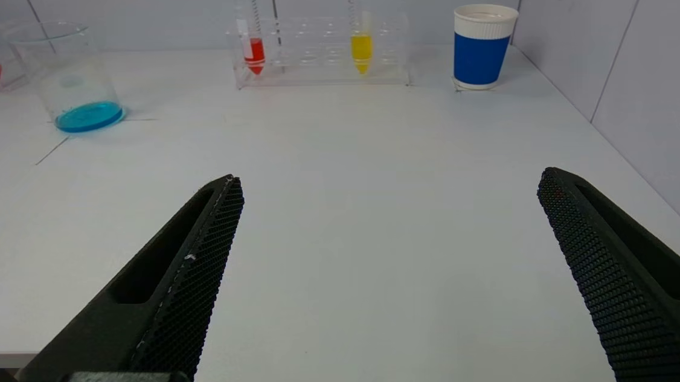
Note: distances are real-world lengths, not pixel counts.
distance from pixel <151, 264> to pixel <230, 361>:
0.162 meters
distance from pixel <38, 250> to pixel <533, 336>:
0.361 meters
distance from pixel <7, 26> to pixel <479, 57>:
0.767 meters
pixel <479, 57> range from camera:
0.481 meters
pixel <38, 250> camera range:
0.313 meters
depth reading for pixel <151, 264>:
0.090 meters
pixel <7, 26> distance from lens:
0.692 meters
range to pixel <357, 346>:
0.231 meters
